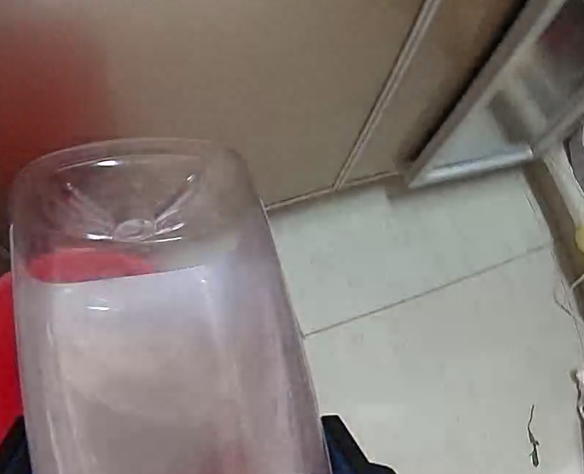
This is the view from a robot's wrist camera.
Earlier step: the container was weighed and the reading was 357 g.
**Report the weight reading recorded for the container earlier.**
357 g

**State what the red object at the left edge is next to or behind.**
The clear plastic container.

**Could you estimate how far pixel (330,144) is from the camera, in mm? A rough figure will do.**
About 328 mm from the camera.

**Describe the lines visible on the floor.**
Thin, darker straight seams divide the pale floor into large tiles.

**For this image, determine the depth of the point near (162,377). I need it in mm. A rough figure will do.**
The depth is 90 mm.

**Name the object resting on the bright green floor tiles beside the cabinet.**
The floor tiles are off-white, not green.

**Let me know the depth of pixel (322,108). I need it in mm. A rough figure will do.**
Around 277 mm.

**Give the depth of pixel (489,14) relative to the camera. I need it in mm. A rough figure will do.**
Looks like 229 mm.

